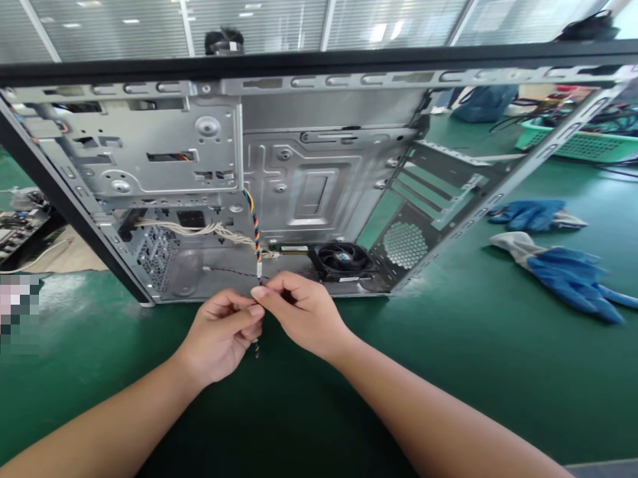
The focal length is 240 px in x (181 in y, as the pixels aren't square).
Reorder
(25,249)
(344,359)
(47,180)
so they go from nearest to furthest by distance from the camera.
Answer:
(47,180) < (344,359) < (25,249)

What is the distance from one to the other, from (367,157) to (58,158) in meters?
0.36

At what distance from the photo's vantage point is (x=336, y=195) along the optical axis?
16.73 inches

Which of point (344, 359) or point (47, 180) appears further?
point (344, 359)

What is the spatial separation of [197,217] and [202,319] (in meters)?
0.24

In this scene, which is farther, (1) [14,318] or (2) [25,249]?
(2) [25,249]

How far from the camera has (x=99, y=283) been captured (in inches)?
13.13

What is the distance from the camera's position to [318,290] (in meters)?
0.27

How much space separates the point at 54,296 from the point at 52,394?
200mm

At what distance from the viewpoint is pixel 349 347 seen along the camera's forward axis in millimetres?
256

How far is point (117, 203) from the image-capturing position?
189 millimetres

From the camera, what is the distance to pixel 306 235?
498 millimetres

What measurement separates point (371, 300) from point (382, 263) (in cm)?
8.5

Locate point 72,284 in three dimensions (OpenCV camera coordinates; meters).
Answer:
(-0.432, 0.113, 0.318)

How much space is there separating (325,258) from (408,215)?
14.1cm

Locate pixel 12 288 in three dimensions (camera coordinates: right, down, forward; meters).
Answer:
(-0.513, 0.119, 0.268)

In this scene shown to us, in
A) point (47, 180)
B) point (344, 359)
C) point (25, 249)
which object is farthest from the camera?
point (25, 249)

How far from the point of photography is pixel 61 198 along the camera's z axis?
14.1cm

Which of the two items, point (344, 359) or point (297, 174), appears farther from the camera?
point (297, 174)

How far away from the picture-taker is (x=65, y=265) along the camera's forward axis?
345 mm

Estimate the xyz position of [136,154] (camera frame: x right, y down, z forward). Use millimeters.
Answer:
(-130, -84, 143)

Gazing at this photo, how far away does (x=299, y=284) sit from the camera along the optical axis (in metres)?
0.26

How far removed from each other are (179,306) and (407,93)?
1.582 feet
